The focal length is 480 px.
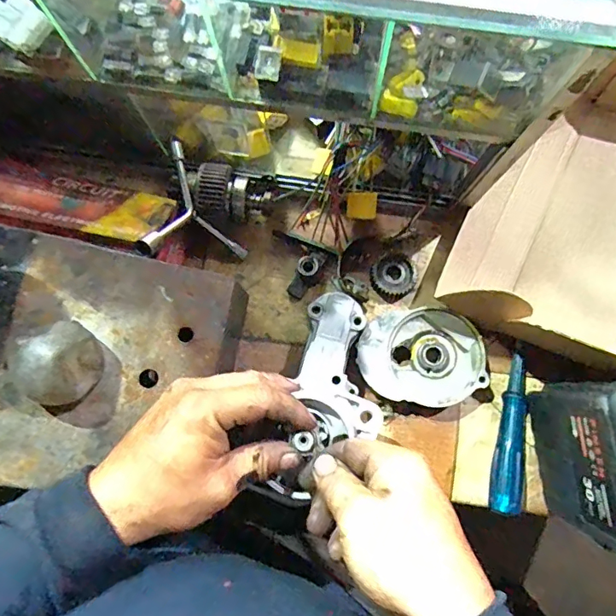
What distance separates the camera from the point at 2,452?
0.334 meters

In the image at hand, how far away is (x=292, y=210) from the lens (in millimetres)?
482

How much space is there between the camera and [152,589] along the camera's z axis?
0.275m

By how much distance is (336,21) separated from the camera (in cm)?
31.0

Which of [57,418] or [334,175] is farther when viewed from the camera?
[334,175]

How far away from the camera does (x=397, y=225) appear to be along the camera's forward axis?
0.479 metres

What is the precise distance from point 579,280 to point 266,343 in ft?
0.984

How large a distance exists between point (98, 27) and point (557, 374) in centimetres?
46.6

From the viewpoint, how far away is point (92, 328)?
1.179 ft

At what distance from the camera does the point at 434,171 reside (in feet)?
1.486

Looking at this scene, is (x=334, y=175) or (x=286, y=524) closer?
(x=334, y=175)

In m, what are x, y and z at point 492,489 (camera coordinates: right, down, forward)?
(0.162, 0.159, 0.418)

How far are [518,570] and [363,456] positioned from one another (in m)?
1.168

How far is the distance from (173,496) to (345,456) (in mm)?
112

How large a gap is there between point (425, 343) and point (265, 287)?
16.2 cm

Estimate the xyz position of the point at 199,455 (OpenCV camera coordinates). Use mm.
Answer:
(-65, 88, 286)

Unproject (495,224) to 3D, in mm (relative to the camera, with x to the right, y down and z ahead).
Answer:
(179, -80, 458)

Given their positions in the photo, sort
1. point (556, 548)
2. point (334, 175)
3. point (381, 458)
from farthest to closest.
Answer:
point (556, 548)
point (334, 175)
point (381, 458)

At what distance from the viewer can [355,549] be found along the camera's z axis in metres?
0.263

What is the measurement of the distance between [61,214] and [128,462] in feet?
0.789

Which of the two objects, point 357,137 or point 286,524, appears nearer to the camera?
point 357,137

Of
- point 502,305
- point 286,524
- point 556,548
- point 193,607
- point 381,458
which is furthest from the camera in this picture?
point 556,548

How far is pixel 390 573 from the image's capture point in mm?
253
